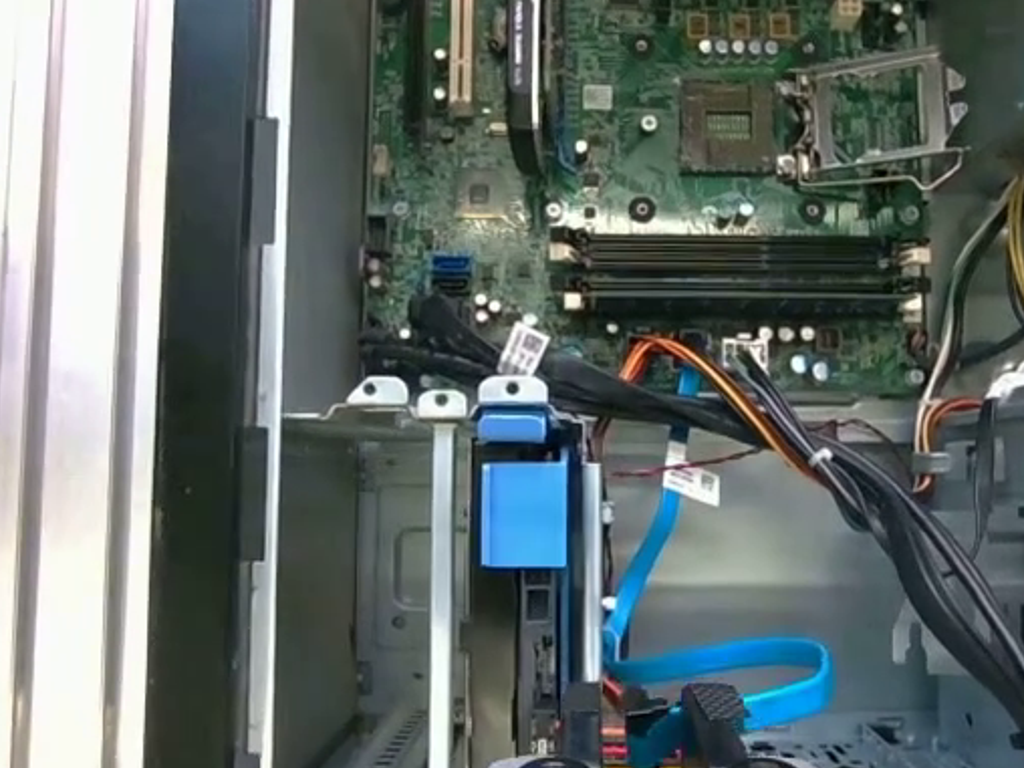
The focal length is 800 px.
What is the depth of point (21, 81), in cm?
37.0
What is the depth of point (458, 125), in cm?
35.1
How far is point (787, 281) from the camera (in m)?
0.34
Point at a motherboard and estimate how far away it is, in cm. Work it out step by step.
Position in the image: (650, 125)
Opposite edges: (372, 137), (948, 161)
Size in pixels = sqrt((948 - 372)^2 + (161 - 137)^2) = 576 px
Actual size ≈ 24.6 cm
Distance = focal length * actual size / size in pixels = 800 * 24.6 / 576 = 34.2 cm
